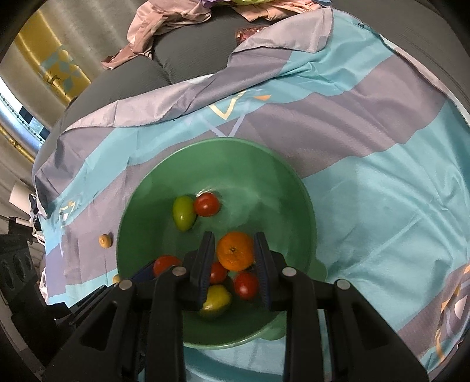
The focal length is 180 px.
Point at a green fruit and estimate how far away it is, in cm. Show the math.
Location: (183, 210)
Endpoints: (179, 196), (187, 229)
Span in pixels = sqrt((187 - 179)^2 + (229 - 196)^2) = 34 px
Actual span ≈ 4.5 cm
Depth = focal length * actual span / span in pixels = 180 * 4.5 / 34 = 23.8 cm
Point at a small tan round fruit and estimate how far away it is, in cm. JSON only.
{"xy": [105, 239], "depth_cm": 26.5}
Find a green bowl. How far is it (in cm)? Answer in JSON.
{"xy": [261, 194], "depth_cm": 21.5}
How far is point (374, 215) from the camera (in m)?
0.17
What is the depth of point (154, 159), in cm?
30.5
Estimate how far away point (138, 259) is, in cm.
18.4
